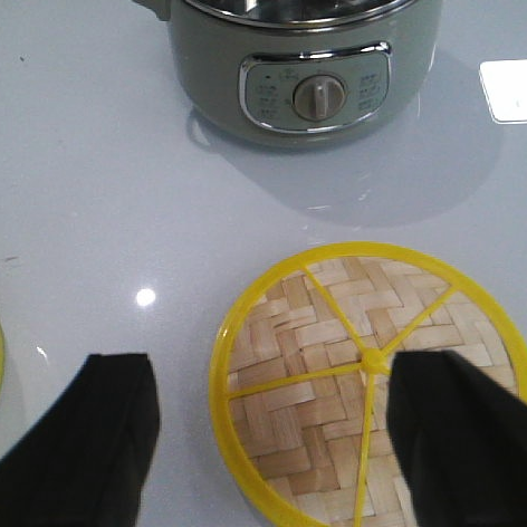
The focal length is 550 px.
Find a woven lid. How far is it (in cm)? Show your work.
Position in the image: (308, 343)
Edge pixels: (243, 490), (467, 277)
Apparent size = sqrt((467 - 243)^2 + (490 - 277)^2) = 309 px
Physical size: about 22.0 cm
Depth = focal length * physical size / apparent size = 550 * 22.0 / 309 = 39.2 cm
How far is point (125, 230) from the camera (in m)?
0.48
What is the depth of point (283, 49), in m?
0.41
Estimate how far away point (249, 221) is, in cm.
47.8
